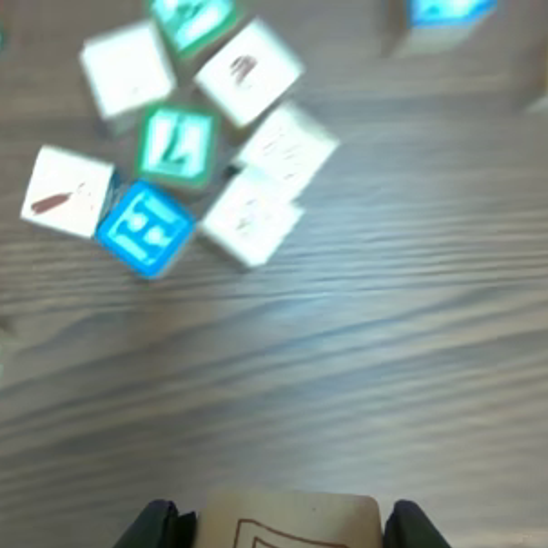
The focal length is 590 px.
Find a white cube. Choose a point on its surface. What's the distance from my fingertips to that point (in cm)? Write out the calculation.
Where the fingertips would meet: at (261, 536), depth ≈ 9.5 cm
White cube: at (69, 191), depth ≈ 24.0 cm
Ahead = object depth - fingertip depth = 24.0 - 9.5 = 14.5 cm
Right of the fingertips ≈ -8.0 cm
Down from the fingertips ≈ -8.9 cm
Distance = √(ahead² + right² + down²) = √(14.5² + (-8.0)² + (-8.9)²) = 18.8 cm
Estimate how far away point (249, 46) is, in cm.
24.1
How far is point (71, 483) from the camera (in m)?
0.277
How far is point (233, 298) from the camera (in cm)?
27.7
